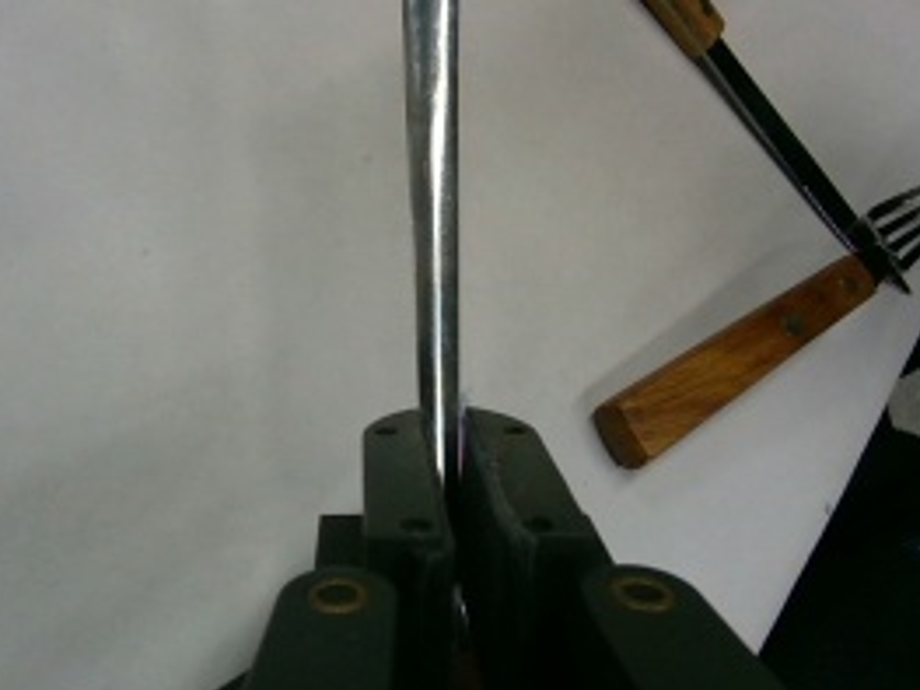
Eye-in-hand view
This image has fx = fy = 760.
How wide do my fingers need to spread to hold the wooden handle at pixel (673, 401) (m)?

0.014 m

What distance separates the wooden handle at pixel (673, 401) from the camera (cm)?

16.9 cm

